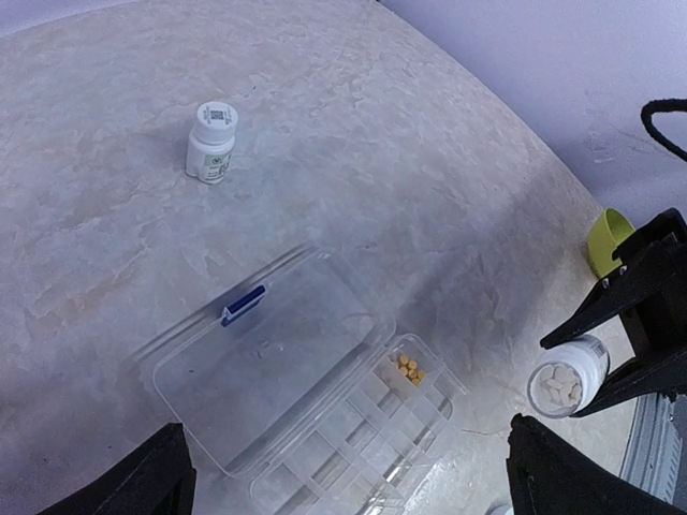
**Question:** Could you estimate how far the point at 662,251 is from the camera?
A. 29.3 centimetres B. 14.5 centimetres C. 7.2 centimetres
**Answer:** B

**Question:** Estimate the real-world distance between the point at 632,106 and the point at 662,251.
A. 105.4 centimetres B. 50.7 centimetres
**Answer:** B

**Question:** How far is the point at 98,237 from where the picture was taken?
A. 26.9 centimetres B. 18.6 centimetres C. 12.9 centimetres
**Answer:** B

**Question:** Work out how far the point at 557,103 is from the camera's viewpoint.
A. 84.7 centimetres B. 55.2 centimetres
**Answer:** B

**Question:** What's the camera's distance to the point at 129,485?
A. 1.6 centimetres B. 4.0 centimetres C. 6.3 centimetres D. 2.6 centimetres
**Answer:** C

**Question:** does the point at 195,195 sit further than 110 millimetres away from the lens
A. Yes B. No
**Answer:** A

